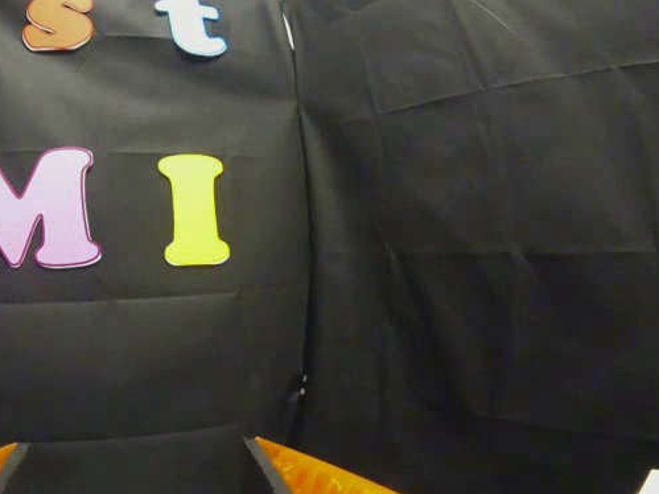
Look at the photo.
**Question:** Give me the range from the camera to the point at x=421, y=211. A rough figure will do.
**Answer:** The camera is 96 centimeters from the point at x=421, y=211.

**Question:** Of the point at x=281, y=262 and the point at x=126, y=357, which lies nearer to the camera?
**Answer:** the point at x=126, y=357

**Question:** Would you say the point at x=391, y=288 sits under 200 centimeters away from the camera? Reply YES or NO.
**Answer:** YES.

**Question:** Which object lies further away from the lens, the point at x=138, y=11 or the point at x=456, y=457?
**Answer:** I'd go with the point at x=138, y=11.

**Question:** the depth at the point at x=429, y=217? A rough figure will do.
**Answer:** I'd estimate 94 centimeters.

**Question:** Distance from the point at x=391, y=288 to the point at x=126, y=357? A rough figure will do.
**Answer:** Just about 66 centimeters.

